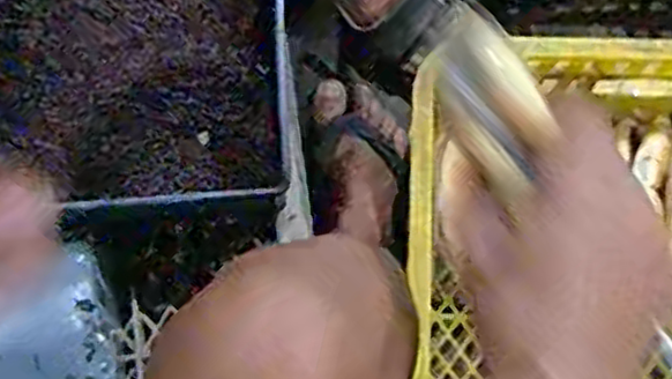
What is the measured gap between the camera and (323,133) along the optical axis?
0.74 m

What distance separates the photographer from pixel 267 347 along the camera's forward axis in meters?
0.33

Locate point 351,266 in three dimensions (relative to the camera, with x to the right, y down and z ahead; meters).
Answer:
(0.007, 0.035, 0.367)

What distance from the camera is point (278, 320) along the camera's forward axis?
33.1cm

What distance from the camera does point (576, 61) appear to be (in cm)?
67.8

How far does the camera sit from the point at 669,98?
72.6cm

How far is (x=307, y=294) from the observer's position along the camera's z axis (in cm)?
34.1

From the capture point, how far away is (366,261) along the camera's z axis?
0.38 m

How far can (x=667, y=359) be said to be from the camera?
29.09 inches

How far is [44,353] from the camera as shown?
1.570 feet
